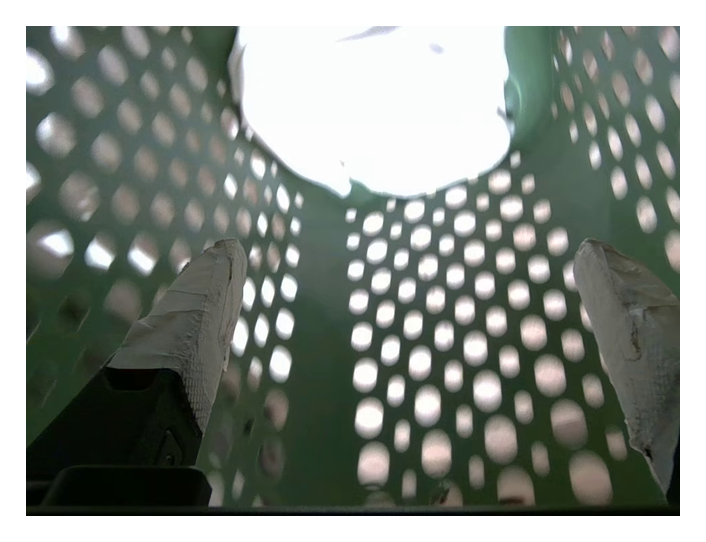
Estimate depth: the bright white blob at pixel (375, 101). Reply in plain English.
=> The z-distance from the camera to the bright white blob at pixel (375, 101) is 0.319 m.
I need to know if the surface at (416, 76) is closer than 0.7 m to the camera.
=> yes
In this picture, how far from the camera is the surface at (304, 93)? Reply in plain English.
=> The camera sees the surface at (304, 93) at a depth of 0.314 m.
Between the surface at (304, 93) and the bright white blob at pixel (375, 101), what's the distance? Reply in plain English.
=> The segment joining the surface at (304, 93) and the bright white blob at pixel (375, 101) has a length of 0.051 m.
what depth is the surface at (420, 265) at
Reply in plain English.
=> Looking through the camera, the surface at (420, 265) is about 0.337 m away.
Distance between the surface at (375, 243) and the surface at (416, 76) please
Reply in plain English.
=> The real-world distance between the surface at (375, 243) and the surface at (416, 76) is approximately 0.130 m.
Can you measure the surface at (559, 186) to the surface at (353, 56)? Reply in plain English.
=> The distance separating the surface at (559, 186) and the surface at (353, 56) is roughly 0.175 m.
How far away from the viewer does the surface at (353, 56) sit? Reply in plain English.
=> From where the picture was taken, the surface at (353, 56) is about 0.290 m away.
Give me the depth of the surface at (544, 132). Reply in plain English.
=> The surface at (544, 132) sits 0.341 m from the camera.
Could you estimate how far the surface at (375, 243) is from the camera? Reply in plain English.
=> The surface at (375, 243) lies at roughly 0.363 m from the camera.
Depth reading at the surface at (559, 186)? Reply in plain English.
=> Relative to the camera, the surface at (559, 186) sits at a depth of 0.318 m.
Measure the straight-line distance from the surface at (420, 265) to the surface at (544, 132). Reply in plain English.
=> Taking depth into account, the surface at (420, 265) and the surface at (544, 132) are 0.147 m apart.
